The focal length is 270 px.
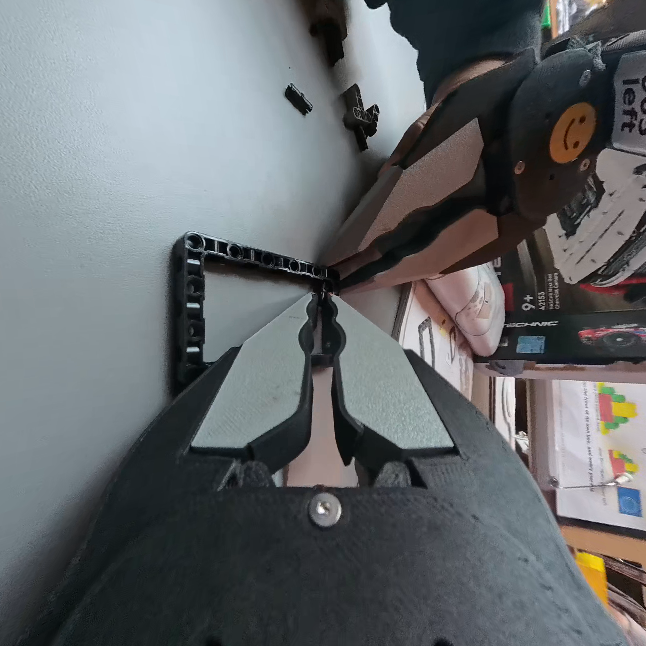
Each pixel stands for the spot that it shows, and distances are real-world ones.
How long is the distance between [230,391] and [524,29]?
0.243m

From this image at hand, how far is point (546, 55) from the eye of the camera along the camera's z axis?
0.128m

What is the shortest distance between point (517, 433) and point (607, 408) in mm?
185

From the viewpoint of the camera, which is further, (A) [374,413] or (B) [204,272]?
(B) [204,272]

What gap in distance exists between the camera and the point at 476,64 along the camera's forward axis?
0.532 ft

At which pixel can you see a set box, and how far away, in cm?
[559, 335], 31.1 cm

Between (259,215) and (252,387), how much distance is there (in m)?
0.089

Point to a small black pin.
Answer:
[324, 287]

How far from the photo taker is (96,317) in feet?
0.277

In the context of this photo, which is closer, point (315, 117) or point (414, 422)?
point (414, 422)

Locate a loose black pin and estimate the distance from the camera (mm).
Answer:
(298, 99), 150 mm

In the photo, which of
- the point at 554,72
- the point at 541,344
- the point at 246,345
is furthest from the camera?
the point at 541,344

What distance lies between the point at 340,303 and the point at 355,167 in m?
0.124

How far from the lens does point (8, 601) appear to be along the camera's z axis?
0.068m

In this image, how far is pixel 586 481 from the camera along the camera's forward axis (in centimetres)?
34.7

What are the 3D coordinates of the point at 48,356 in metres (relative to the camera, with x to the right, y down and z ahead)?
(-0.077, 0.009, 0.076)

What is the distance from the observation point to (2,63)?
73 mm

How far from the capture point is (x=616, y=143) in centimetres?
13.9

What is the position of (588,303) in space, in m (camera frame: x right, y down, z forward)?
(0.307, -0.023, 0.313)

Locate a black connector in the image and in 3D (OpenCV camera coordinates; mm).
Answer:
(360, 115), at (26, -143, 187)

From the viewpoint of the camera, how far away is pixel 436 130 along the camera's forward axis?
12.7 cm
